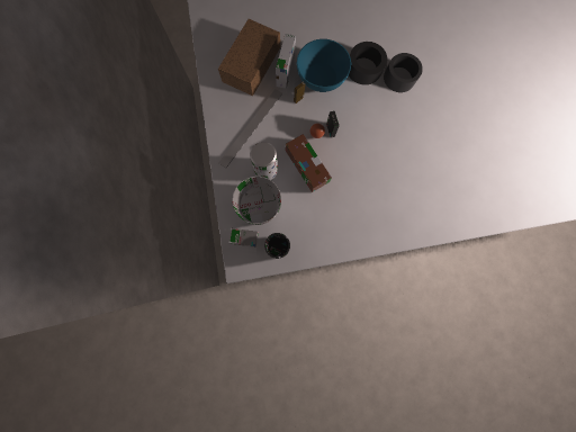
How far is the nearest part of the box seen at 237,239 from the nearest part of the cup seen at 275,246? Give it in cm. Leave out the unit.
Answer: 2.7
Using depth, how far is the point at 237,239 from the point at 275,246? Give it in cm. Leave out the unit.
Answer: 10.2
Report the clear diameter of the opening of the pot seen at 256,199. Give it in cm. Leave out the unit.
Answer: 12.3
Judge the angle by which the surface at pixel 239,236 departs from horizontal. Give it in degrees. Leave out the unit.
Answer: 0
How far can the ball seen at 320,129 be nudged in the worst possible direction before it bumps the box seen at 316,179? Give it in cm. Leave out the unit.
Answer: 2.6
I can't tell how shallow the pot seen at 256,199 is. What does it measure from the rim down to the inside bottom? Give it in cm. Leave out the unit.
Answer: 6.0
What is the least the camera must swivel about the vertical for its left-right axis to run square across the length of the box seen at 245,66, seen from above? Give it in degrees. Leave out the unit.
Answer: 21
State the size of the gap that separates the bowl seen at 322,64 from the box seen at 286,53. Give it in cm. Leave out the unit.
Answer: 1.7
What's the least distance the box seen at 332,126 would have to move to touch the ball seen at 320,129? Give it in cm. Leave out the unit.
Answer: 1.4
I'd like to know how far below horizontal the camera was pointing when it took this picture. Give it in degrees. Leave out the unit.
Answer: 79
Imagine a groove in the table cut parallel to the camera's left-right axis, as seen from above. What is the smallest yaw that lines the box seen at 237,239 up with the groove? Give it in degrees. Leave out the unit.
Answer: 8
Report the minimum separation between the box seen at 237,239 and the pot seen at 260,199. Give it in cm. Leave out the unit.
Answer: 1.8
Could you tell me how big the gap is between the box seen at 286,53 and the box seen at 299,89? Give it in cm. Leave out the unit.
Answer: 4.6
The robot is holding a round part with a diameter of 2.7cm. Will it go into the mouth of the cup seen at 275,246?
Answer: yes
